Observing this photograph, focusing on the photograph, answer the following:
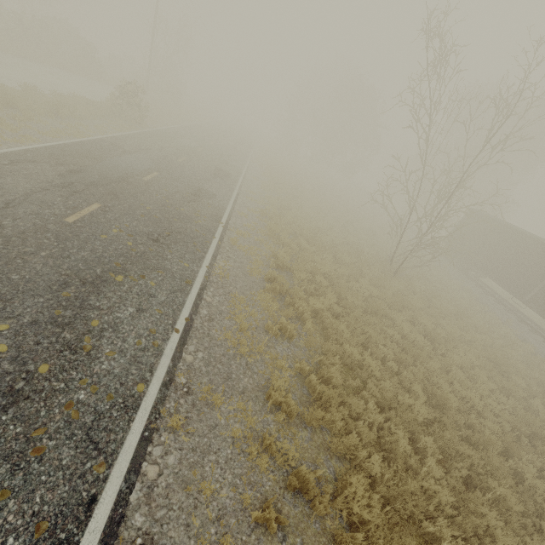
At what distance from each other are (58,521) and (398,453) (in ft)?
18.4

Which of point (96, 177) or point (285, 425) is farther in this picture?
point (96, 177)

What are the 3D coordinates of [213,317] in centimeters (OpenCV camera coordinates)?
(-149, 113, 686)

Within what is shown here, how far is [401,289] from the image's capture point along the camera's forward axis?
1445 centimetres

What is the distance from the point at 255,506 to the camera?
4.00m

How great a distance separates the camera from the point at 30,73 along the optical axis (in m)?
20.6

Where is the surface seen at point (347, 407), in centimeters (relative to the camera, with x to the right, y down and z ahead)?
(176, 315, 635)

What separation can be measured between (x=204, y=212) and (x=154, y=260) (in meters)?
4.70

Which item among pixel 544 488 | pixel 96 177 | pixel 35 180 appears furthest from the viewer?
pixel 96 177

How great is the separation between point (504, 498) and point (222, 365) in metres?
6.55

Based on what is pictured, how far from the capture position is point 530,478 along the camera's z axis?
6438 millimetres

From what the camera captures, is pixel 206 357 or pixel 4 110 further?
pixel 4 110

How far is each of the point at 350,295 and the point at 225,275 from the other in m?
4.97

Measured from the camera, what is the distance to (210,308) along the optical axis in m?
7.06

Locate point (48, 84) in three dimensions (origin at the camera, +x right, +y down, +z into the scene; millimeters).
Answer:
(-16534, -13889, 20156)

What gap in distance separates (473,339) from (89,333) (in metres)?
14.8

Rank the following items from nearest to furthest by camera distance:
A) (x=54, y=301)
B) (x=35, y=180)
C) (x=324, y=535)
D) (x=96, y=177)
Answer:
(x=324, y=535) < (x=54, y=301) < (x=35, y=180) < (x=96, y=177)

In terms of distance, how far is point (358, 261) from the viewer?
1525 centimetres

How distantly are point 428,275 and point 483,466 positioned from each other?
1422cm

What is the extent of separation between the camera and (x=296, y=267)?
420 inches

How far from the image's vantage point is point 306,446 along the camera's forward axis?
5.11 m

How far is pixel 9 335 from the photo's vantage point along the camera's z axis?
13.9 feet

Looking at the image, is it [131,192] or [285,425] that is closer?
[285,425]
